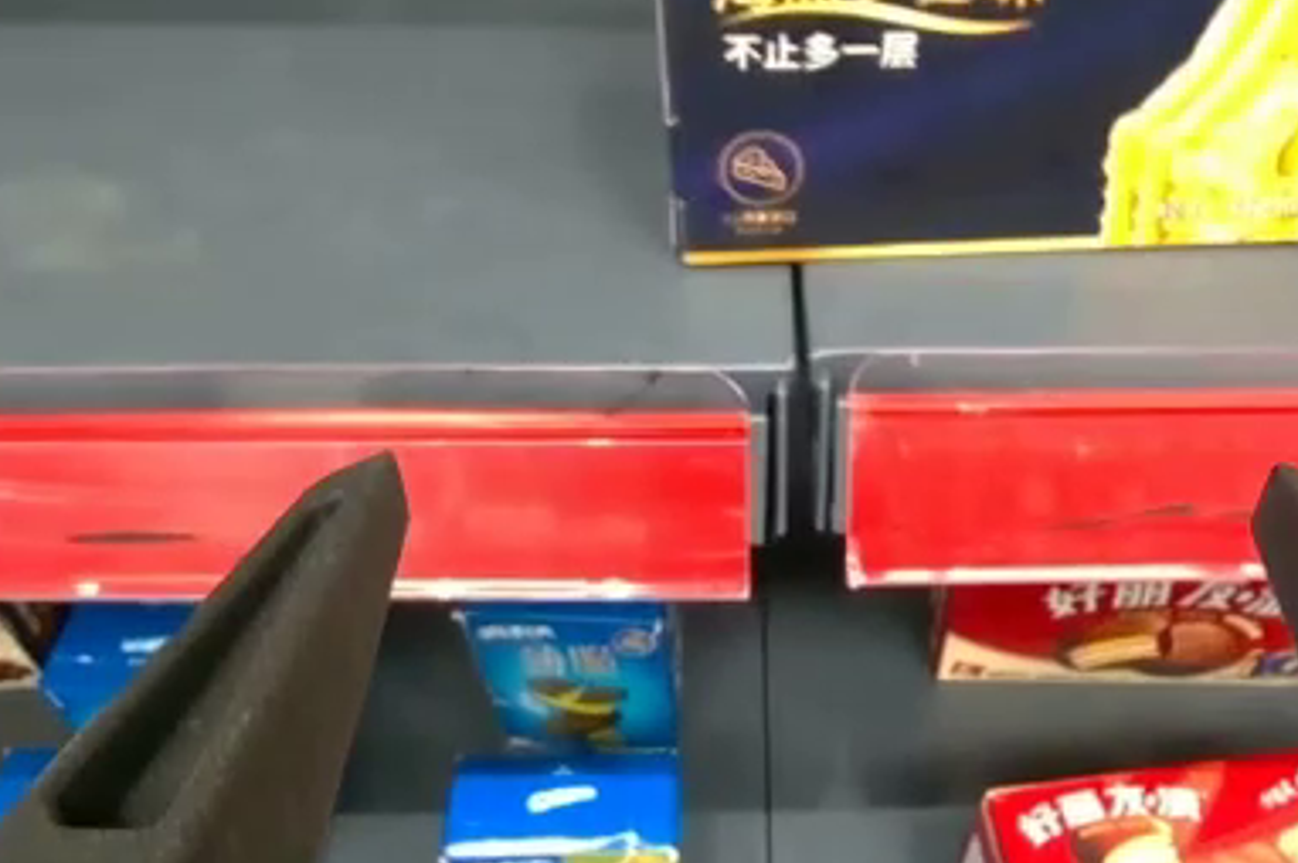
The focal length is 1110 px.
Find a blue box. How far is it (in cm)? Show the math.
Location: (565, 823)
Edge pixels: (443, 860), (677, 854)
Apparent span = sqrt((677 - 443)^2 + (860 - 854)^2) = 234 px
Actual span ≈ 9.6 cm
Depth = focal length * actual span / apparent span = 1110 * 9.6 / 234 = 45.5 cm
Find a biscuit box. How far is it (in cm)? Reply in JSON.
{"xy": [973, 86], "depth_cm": 20.8}
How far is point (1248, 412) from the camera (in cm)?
21.3
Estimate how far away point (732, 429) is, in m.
0.21
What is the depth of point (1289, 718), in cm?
62.4
